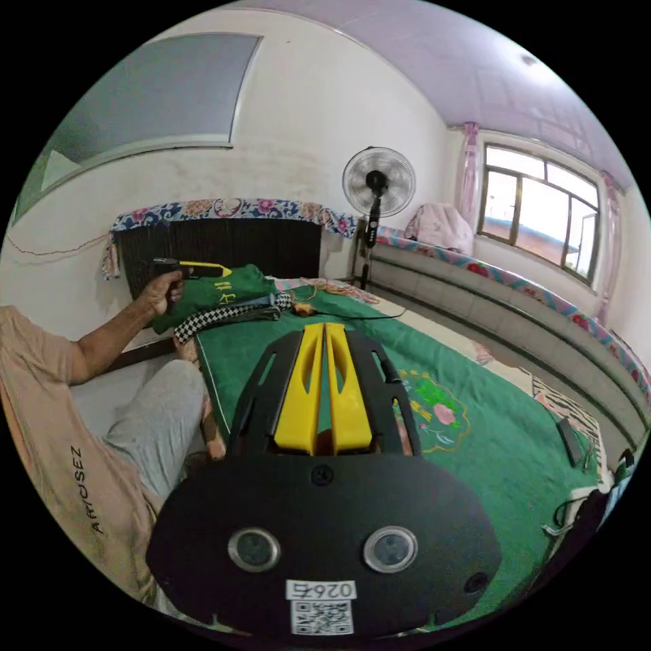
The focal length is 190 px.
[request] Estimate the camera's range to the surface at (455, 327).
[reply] approx. 1300 millimetres
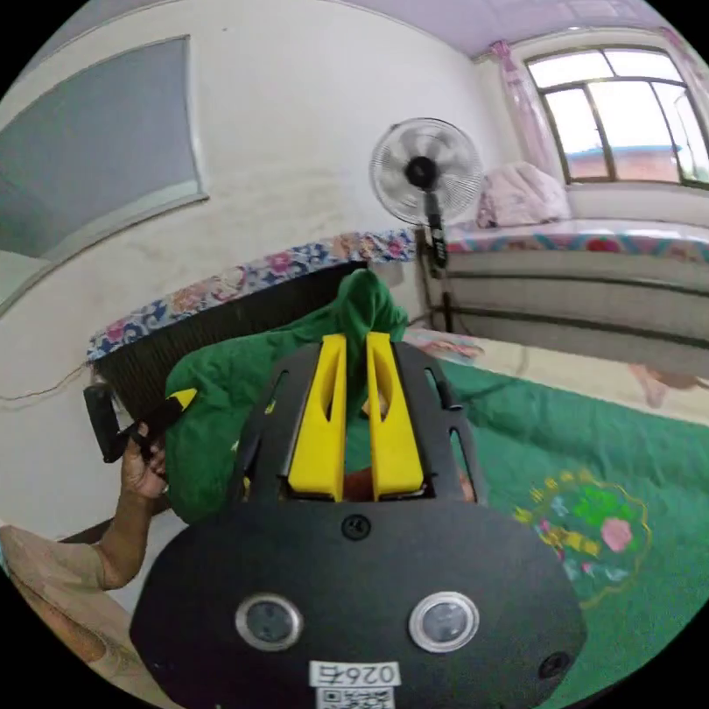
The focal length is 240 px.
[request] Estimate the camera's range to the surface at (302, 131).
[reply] approx. 986 millimetres
